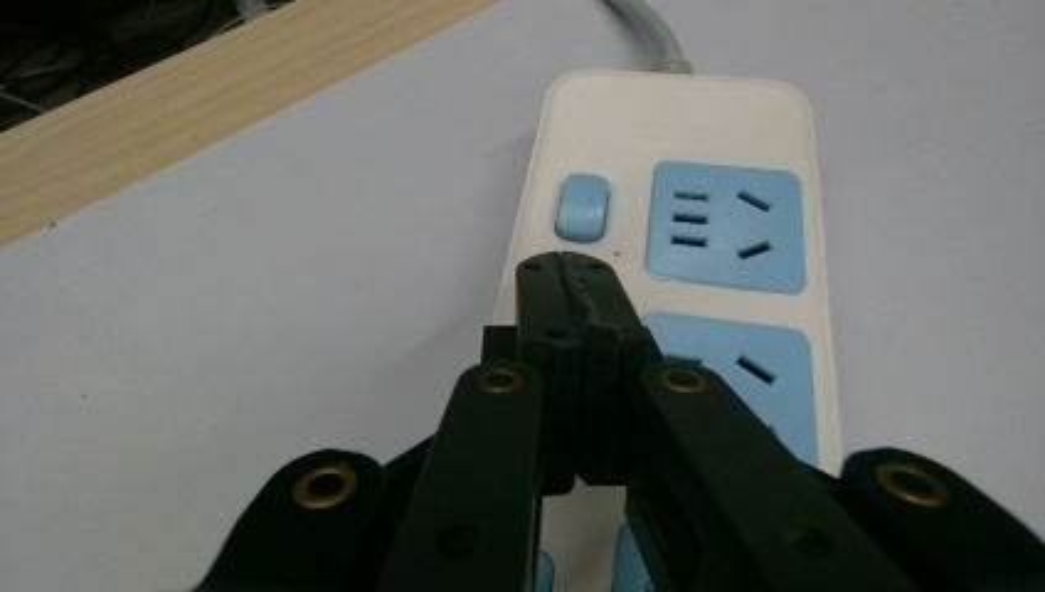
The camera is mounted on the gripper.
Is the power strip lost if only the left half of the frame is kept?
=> Yes
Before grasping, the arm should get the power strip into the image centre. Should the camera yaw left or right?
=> Right
